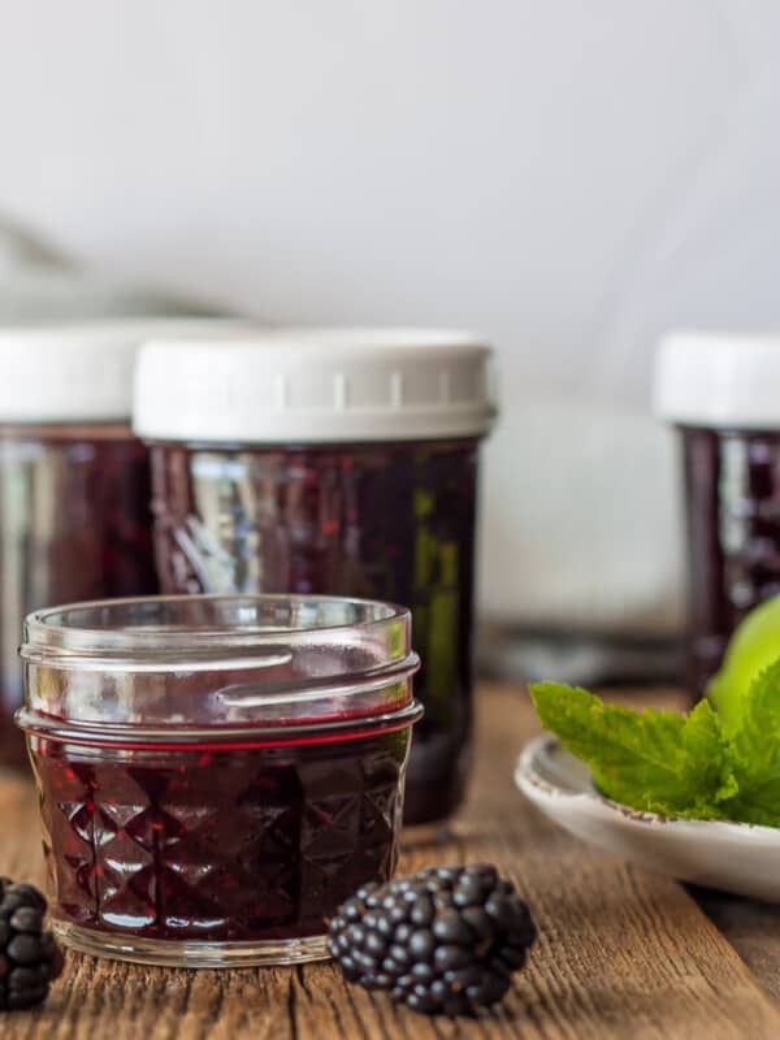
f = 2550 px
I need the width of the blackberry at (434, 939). Something like 2.3 centimeters.
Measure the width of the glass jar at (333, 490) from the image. My estimate is 7.8 centimeters.
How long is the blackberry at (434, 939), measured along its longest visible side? Maybe 3.3 centimeters.
